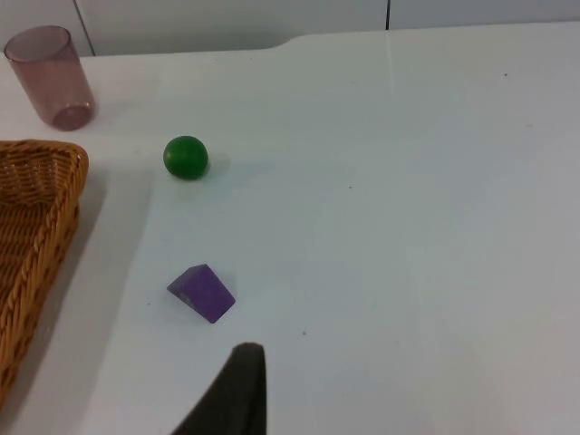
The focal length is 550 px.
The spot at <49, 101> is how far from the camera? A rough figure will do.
Looks like 63 centimeters.
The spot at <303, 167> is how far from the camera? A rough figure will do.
Looks like 57 centimeters.
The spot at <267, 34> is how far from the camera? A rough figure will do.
Looks like 79 centimeters.
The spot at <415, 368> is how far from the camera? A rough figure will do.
Looks like 42 centimeters.
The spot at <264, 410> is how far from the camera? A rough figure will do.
Looks like 11 centimeters.
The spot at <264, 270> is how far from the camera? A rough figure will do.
Looks like 49 centimeters.
